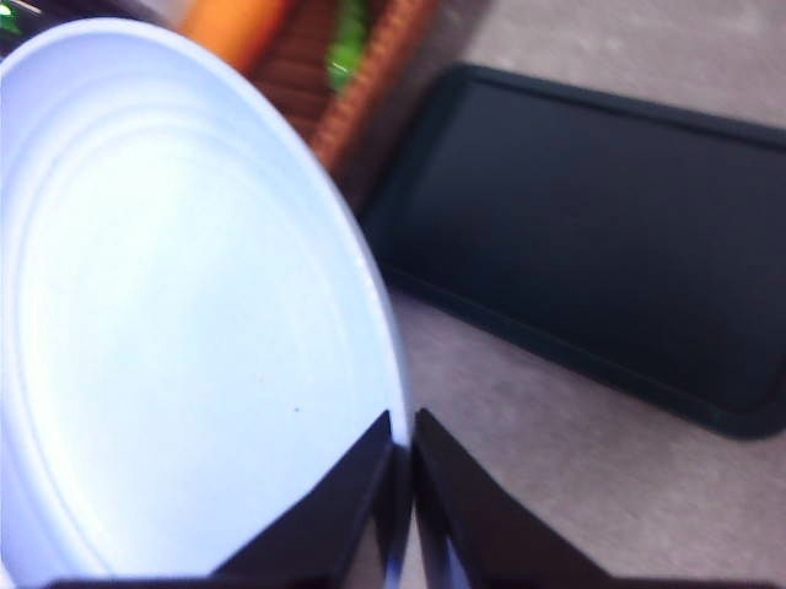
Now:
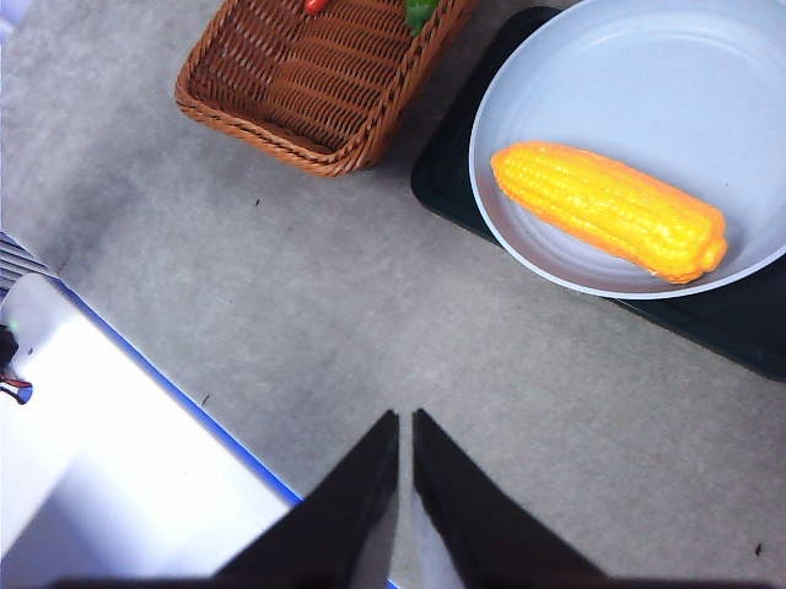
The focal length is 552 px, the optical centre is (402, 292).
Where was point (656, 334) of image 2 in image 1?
[608, 396]
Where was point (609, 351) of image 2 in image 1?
[561, 418]
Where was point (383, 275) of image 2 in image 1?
hidden
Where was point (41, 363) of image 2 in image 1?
out of view
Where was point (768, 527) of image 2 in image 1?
out of view
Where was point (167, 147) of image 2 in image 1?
hidden
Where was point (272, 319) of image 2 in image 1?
hidden
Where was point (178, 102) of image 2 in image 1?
hidden
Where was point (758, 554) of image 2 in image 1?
out of view
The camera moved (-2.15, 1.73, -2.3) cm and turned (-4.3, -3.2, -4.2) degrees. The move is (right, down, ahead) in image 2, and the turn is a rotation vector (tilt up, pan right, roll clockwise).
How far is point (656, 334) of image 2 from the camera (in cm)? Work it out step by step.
Match in image 1: (608, 396)
Lens distortion: small
With the camera's turn undone = (608, 396) rotated by (4.3, 3.2, 4.2) degrees = (634, 371)
Shift in y = 371 - 334 = 37 px
Pixels from centre = 371 - 292 = 79 px
Depth = (focal length * move down - pixels from centre * move ahead) / shift = (552 * 1.73 - 79 * (-2.3)) / 37 = (954.96 - (-181.7)) / 37 = 1136.66 / 37 = 30.7 cm
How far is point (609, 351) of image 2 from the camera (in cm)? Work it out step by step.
Match in image 1: (561, 418)
Lens distortion: small
With the camera's turn undone = (561, 418) rotated by (4.3, 3.2, 4.2) degrees = (584, 389)
Shift in y = 389 - 351 = 38 px
Pixels from centre = 389 - 292 = 97 px
Depth = (focal length * move down - pixels from centre * move ahead) / shift = (552 * 1.73 - 97 * (-2.3)) / 38 = (954.96 - (-223.1)) / 38 = 1178.06 / 38 = 31.0 cm
